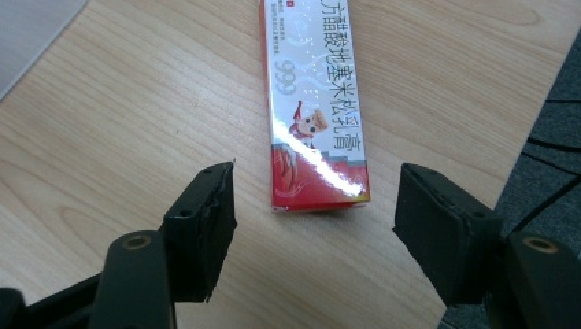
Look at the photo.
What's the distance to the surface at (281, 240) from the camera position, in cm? 14.2cm
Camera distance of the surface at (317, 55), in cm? 13.4cm
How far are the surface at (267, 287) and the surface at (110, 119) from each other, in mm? 116mm
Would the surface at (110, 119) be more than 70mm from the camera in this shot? Yes
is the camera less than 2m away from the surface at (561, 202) Yes
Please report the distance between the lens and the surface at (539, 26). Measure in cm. 16.8cm
